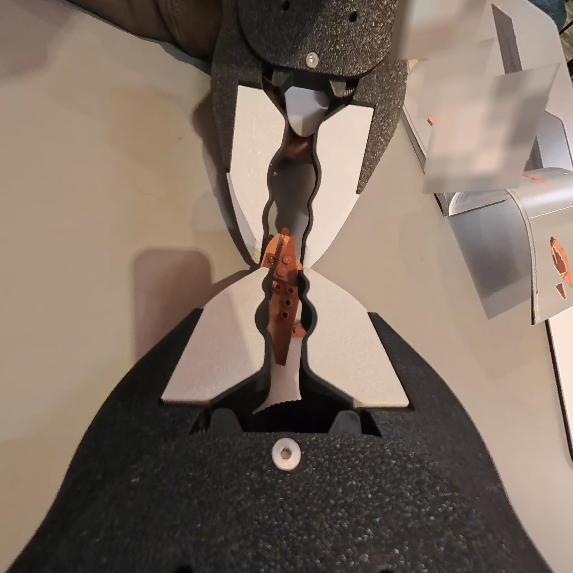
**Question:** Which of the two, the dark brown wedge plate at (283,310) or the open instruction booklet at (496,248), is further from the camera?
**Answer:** The open instruction booklet.

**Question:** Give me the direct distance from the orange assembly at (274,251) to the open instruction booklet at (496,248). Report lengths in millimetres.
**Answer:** About 277 mm.

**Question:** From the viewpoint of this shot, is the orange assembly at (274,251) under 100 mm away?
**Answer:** no

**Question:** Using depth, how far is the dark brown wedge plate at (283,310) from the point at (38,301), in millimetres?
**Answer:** It comes to 139 mm.

